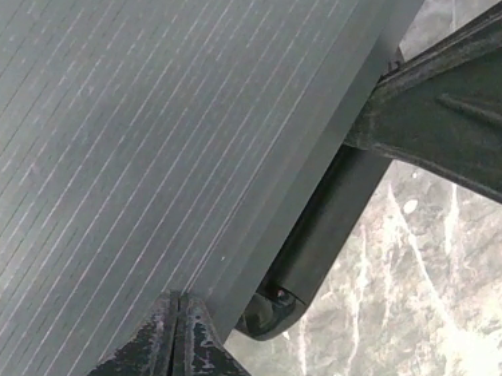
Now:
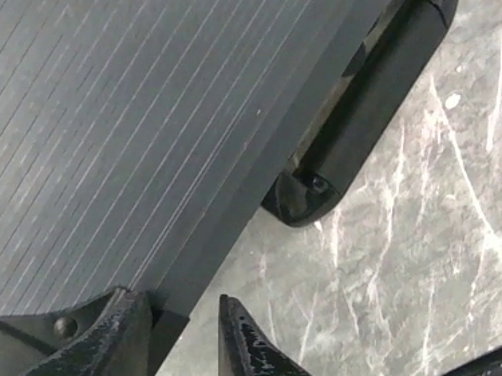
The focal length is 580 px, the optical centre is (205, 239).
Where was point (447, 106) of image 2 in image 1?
[406, 211]
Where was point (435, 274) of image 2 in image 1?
out of view
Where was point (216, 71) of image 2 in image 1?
[182, 220]
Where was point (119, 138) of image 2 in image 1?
[86, 290]
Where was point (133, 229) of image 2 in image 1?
out of view
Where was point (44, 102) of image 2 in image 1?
[9, 258]
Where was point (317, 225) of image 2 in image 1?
[285, 334]
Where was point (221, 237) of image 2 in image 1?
out of view
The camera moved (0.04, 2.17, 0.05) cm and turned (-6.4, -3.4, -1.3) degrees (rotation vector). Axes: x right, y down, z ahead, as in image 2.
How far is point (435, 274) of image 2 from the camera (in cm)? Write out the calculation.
Match in image 1: out of view, so can't triangulate
Depth ≈ 29.2 cm
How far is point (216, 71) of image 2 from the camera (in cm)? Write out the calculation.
Match in image 1: (182, 220)
Lens distortion: small
Without the rotation = (182, 220) rotated by (6.4, 3.4, 1.3) degrees = (218, 155)
Parallax in y = 155 − 71 = 84 px
Pixels from centre = 155 − 239 = -84 px
Depth = (focal length × move down − pixels from centre × move ahead) ÷ parallax = (580 × 2.17 − (-84) × 0.05) ÷ 84 = (1258.6 − (-4.2)) ÷ 84 = 1262.8 ÷ 84 = 15.0 cm
